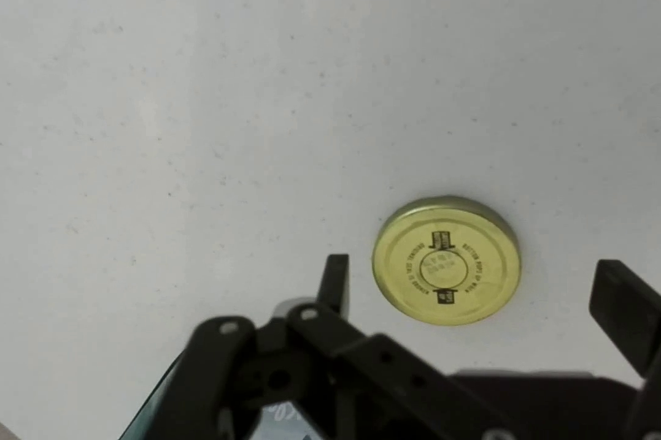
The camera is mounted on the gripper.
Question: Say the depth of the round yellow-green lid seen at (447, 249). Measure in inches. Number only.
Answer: 7.8

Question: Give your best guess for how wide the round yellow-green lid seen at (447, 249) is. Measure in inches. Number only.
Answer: 2.6

